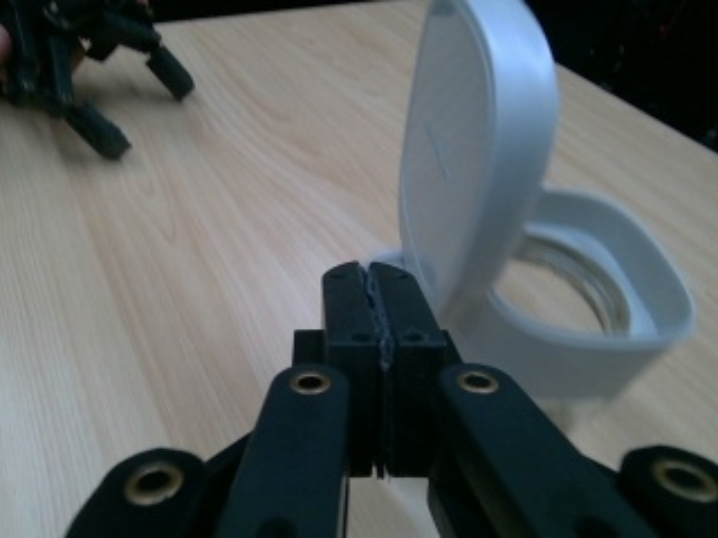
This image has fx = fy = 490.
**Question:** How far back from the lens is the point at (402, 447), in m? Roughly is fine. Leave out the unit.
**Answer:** 0.08

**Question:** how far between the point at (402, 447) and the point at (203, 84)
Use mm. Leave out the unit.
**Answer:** 426

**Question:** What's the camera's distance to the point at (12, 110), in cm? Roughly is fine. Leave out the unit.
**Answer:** 36

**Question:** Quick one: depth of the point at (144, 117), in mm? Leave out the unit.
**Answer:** 379

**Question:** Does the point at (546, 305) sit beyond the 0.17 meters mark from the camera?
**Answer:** Yes.

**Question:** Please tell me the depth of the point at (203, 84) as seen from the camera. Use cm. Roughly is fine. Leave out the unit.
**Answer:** 43

